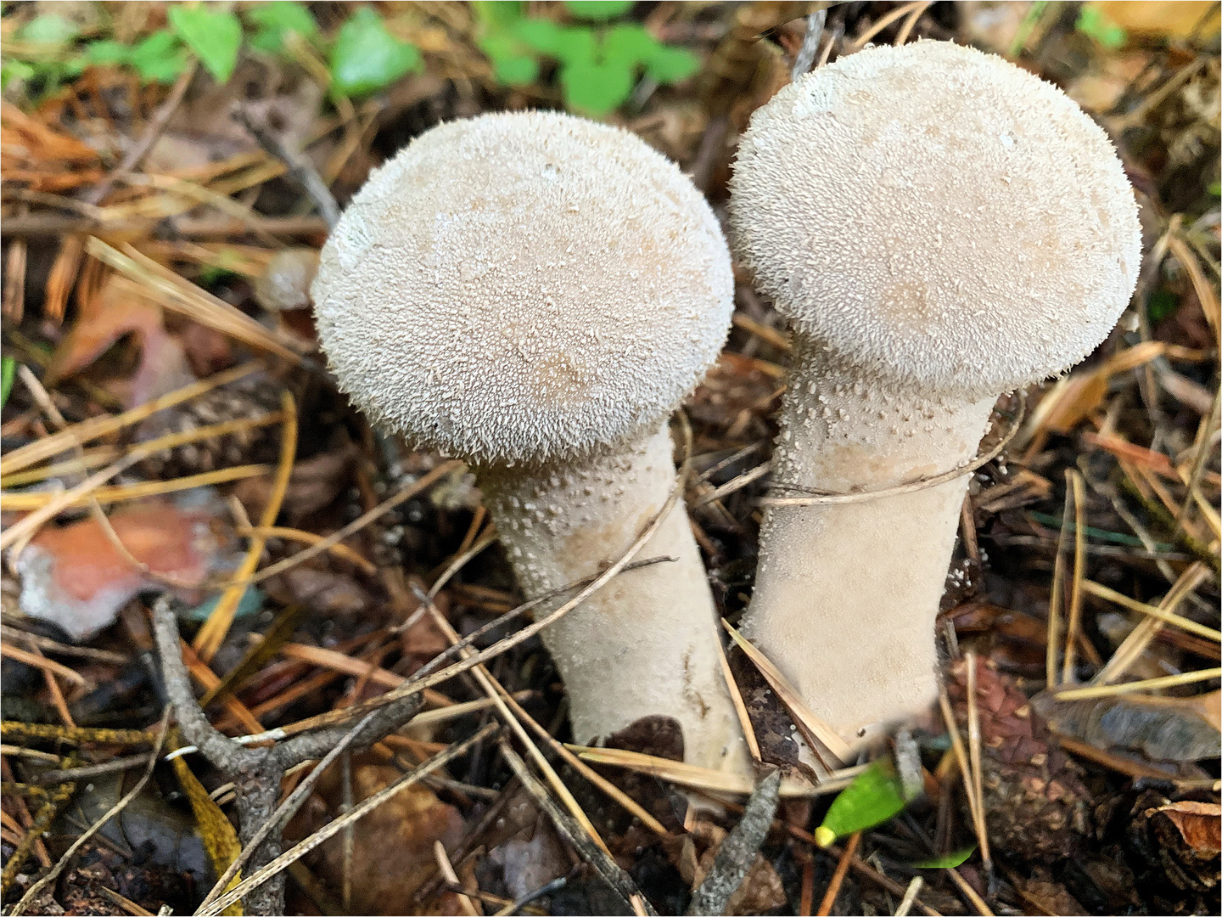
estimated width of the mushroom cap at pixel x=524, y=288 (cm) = 4.8
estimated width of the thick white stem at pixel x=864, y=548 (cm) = 2.6
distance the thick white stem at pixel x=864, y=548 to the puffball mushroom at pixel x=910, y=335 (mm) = 35
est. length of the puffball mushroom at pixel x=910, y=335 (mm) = 78
